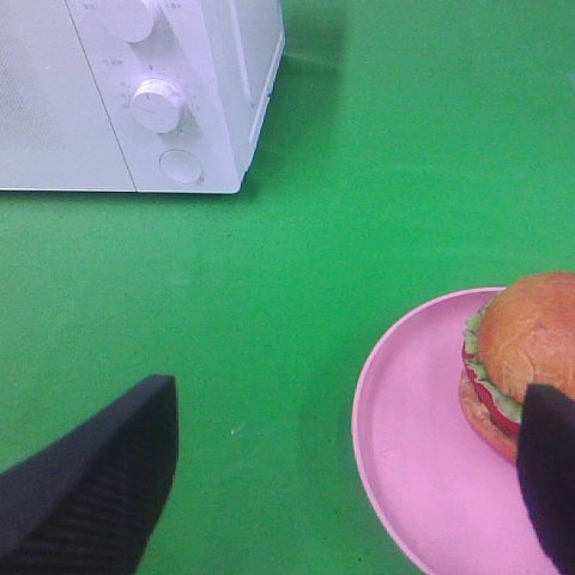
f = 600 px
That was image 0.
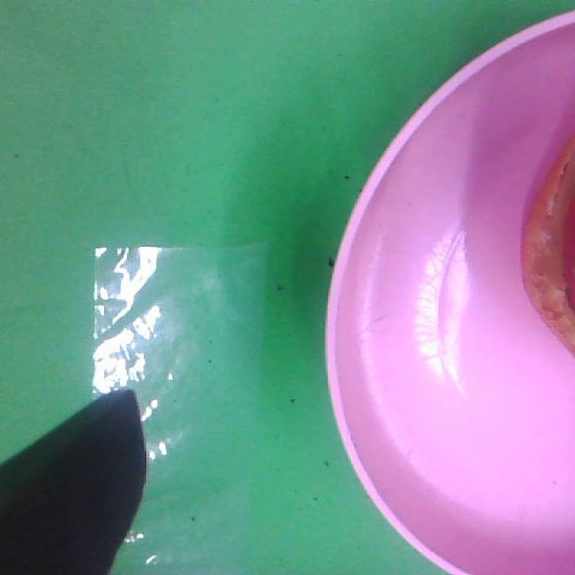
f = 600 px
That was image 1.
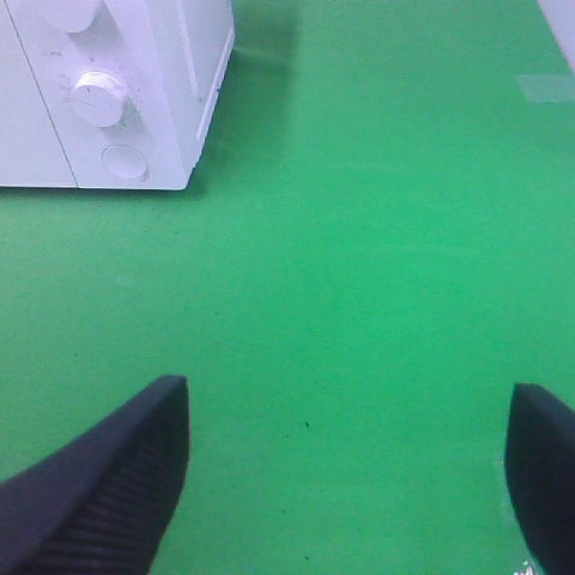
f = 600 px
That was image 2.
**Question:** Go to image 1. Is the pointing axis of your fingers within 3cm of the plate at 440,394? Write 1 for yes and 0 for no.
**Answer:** 0

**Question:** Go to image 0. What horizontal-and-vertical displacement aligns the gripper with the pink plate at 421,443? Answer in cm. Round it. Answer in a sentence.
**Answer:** You'd go 5cm right and 17cm down.

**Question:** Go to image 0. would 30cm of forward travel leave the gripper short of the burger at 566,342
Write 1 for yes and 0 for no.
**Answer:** 0

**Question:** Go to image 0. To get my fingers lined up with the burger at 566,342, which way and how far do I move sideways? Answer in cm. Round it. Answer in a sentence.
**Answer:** It's 11cm right.

